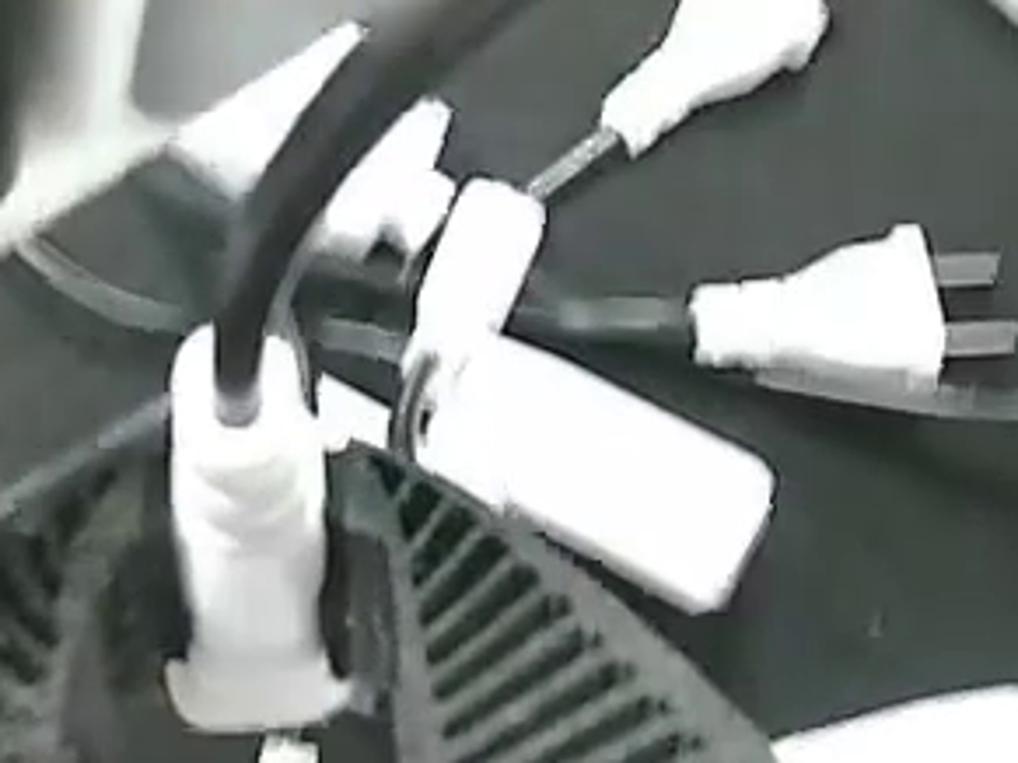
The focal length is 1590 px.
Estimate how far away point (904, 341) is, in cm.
25.2
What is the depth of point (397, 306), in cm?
26.9
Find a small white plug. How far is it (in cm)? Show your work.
Position in the image: (746, 26)
Edges: (678, 0), (779, 70)
Apparent size = √((779 - 678)² + (70 - 0)²) = 123 px
Actual size ≈ 2.2 cm
Distance = focal length × actual size / apparent size = 1590 × 2.2 / 123 = 28.4 cm
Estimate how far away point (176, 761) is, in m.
0.238
